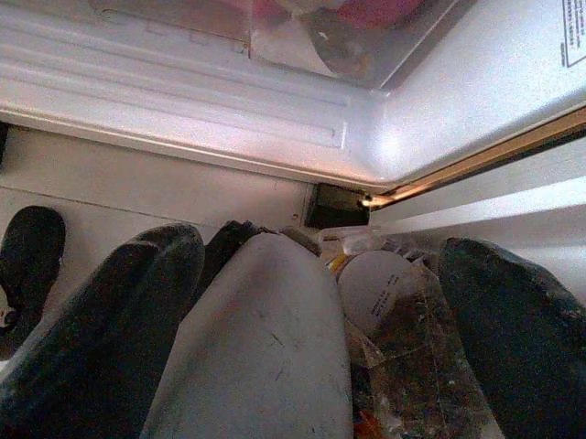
What is the distance between the camera and point (203, 39)?
A: 0.246 meters
B: 0.349 meters
B
Length of the straight line joining point (121, 101) and point (26, 169)?
A: 0.291 meters
B: 0.176 meters
C: 0.482 meters
A
how far is it point (304, 191) to point (504, 251)
A: 0.481 meters
B: 0.812 meters
A
Estimate depth: point (411, 96).
A: 0.147 meters
B: 0.070 meters
C: 0.308 meters
D: 0.646 meters
C
Of point (304, 191) and point (121, 101), which one is farther from the camera?
A: point (304, 191)
B: point (121, 101)
A
What's the distance to point (504, 251) from the camera position?
A: 0.053 meters
B: 0.082 meters
B
What is the distance between the camera and point (26, 169)?
A: 1.031 meters
B: 0.518 meters
C: 2.049 meters
D: 0.261 meters
B
